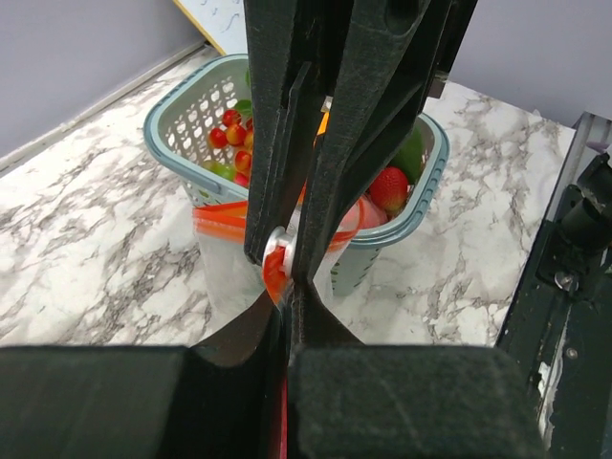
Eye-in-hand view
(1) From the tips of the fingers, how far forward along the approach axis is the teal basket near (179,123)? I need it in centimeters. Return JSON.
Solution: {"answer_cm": 28.1}
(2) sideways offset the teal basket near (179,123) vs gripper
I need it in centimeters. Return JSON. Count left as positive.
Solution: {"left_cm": 13.5}
